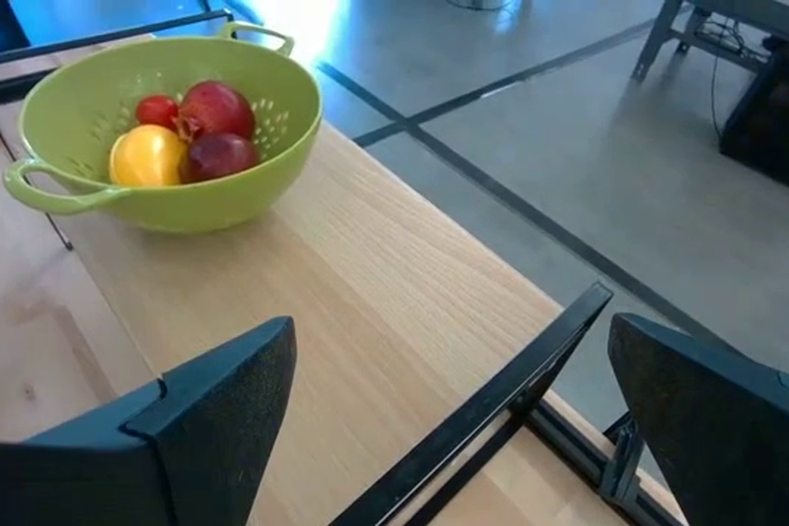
> If a sideways scanning beam hits the green colander at x=76, y=116 after the red fruit at x=222, y=154, is it travelling toward the left or right?
left
> Taking x as the pixel column, increasing rightward, which object would argmax over x return: the red fruit at x=222, y=154 or the green colander at x=76, y=116?
the red fruit
